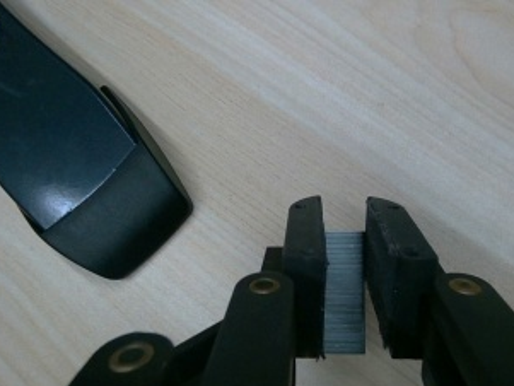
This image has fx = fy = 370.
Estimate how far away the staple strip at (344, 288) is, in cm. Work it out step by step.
Real size ≈ 3.0 cm
Edge pixels: (344, 233), (344, 352)
Apparent size = 352 − 233 = 119 px
Distance from the camera = focal length × real size / apparent size = 370 × 3.0 / 119 = 9.3 cm
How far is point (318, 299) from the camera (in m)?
0.076
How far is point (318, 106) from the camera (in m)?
0.140
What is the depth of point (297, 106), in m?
0.140
